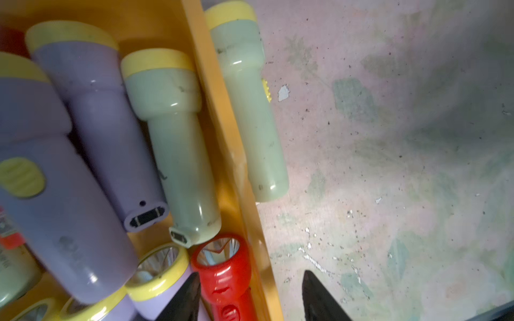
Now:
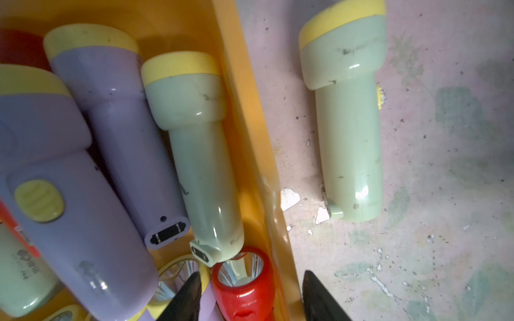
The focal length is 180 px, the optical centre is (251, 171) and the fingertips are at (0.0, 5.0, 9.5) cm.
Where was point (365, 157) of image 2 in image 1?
[258, 142]
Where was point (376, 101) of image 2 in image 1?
[264, 93]
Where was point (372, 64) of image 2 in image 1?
[251, 61]
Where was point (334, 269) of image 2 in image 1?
[268, 252]
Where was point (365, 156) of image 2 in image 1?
[258, 141]
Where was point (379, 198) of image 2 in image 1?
[282, 179]
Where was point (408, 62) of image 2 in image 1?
[304, 59]
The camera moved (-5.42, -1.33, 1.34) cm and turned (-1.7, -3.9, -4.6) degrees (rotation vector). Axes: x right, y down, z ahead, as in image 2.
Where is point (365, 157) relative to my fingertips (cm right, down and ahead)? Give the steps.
Same point in image 1: (258, 142)
Lens distortion: small
Corrected for the turn = (258, 142) rotated by (1.7, 3.9, 4.6) degrees = (273, 137)
Parallax in x = 273 − 365 = -92 px
Pixels from centre = 273 − 251 = 22 px
Depth = (focal length × move right − pixels from centre × move ahead) ÷ parallax = (180 × (-5.42) − 22 × 1.34) ÷ (-92) = (-975.6 − 29.48) ÷ (-92) = -1005.08 ÷ (-92) = 10.9 cm
Right of the camera = (x − centre x) × depth ÷ focal length = (365 − 251) × 10.9 ÷ 180 = 6.9 cm
Down from the camera = (y − centre y) × depth ÷ focal length = (157 − 171) × 10.9 ÷ 180 = -0.8 cm
Offset = (right, down, depth) − fingertips = (6.9, -0.8, 10.9) − (0.0, 5.0, 9.5) = (6.9, -5.8, 1.4) cm
Would closing now pinch that exact spot? no
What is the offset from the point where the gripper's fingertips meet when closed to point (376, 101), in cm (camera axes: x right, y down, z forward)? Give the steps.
Same point in image 1: (264, 93)
Lens distortion: small
Corrected for the turn = (264, 93) rotated by (1.7, 3.9, 4.6) degrees = (283, 88)
Parallax in x = 283 − 376 = -93 px
Pixels from centre = 283 − 251 = 32 px
Depth = (focal length × move right − pixels from centre × move ahead) ÷ parallax = (180 × (-5.42) − 32 × 1.34) ÷ (-93) = (-975.6 − 42.88) ÷ (-93) = -1018.48 ÷ (-93) = 11.0 cm
Right of the camera ≈ 7.7 cm
Down from the camera ≈ -4.0 cm
Offset = (right, down, depth) − fingertips = (7.7, -4.0, 11.0) − (0.0, 5.0, 9.5) = (7.7, -9.0, 1.5) cm
Would closing now pinch that exact spot? no
